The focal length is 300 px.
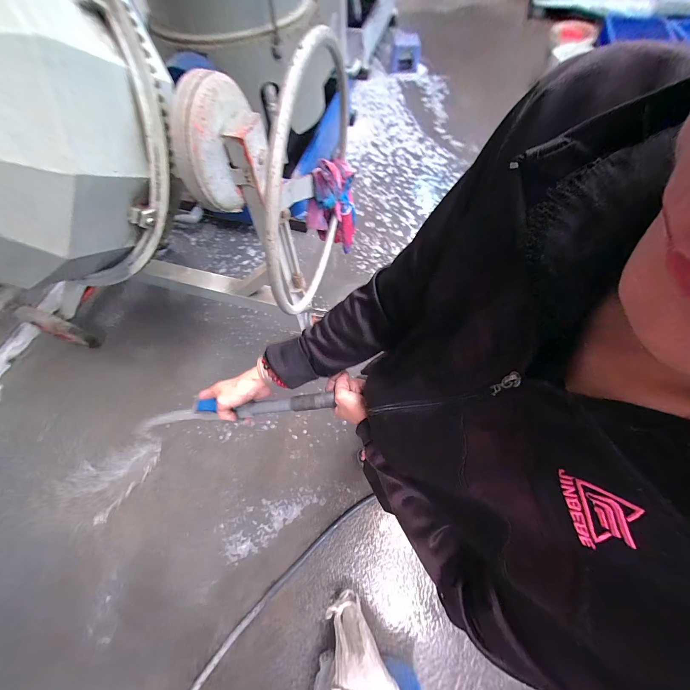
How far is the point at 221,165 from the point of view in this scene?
67.4cm

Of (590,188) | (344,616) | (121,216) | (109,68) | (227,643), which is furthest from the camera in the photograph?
(227,643)

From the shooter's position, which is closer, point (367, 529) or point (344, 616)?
point (344, 616)

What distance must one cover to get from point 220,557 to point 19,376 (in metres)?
1.478

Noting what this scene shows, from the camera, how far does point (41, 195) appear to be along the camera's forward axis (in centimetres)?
59.1

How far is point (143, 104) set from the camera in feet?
2.100

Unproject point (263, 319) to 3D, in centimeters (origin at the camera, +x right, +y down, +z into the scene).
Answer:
(-44.5, -13.8, 161.5)

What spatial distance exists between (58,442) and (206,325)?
82.9cm

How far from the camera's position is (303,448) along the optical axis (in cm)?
132.0

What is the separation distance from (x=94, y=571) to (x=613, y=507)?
1.738 metres

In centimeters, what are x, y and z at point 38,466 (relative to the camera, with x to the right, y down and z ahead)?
(-137.0, 54.3, 132.2)

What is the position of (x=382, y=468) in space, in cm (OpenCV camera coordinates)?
(4.8, 16.0, 38.5)

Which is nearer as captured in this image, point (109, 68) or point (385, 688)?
point (109, 68)

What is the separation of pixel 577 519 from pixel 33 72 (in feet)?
3.024

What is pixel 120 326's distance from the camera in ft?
5.235

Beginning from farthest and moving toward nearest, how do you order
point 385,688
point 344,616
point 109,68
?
1. point 344,616
2. point 385,688
3. point 109,68

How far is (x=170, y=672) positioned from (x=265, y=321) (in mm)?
1400

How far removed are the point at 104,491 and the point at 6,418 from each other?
2.477 feet

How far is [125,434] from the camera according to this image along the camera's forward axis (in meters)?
1.384

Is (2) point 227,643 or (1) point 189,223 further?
(1) point 189,223

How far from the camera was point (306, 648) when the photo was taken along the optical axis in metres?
1.033

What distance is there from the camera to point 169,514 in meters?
1.247

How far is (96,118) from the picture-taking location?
1.960 ft
